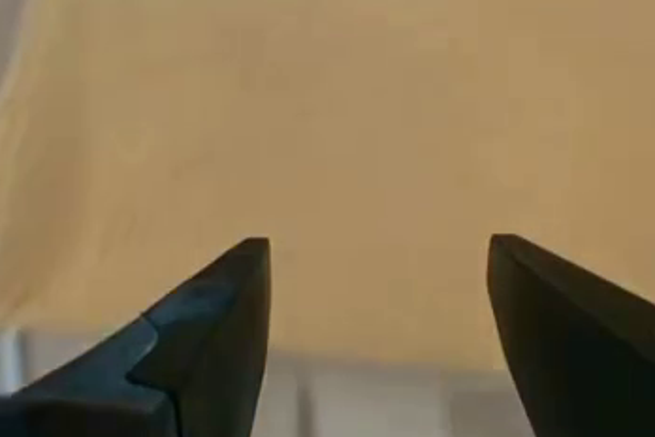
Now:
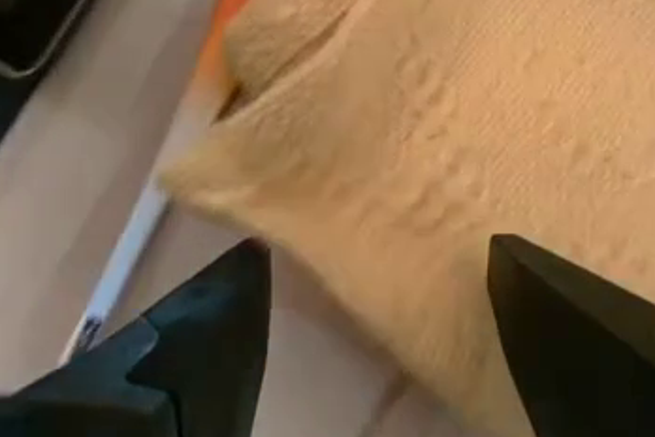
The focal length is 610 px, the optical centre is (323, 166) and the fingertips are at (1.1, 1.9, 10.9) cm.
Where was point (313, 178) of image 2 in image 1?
[39, 282]
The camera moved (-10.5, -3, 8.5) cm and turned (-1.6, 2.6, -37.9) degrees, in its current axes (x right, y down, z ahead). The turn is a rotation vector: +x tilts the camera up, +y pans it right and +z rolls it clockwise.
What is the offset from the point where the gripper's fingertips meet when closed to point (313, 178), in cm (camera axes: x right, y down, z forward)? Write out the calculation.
In image 1: (39, 282)
Lens distortion: small
Corrected for the turn = (39, 282) rotated by (1.6, -2.6, 37.9) degrees = (0, 56)
Disparity in x = 0 - 313 = -313 px
Pixels from centre = 0 - 323 = -323 px
Depth = (focal length * move right - pixels from centre * move ahead) / disparity = (610 * (-10.5) - (-323) * 8.5) / (-313) = (-6405 - (-2745.5)) / (-313) = -3659.5 / (-313) = 11.7 cm
Right of the camera = (x - centre x) * depth / focal length = (313 - 323) * 11.7 / 610 = -0.2 cm
Down from the camera = (y - centre y) * depth / focal length = (178 - 166) * 11.7 / 610 = 0.2 cm
From the fingertips = (right, down, depth) - fingertips = (-0.2, 0.2, 11.7) - (1.1, 1.9, 10.9) = (-1.3, -1.7, 0.8) cm
Would closing now pinch that exact spot? maybe
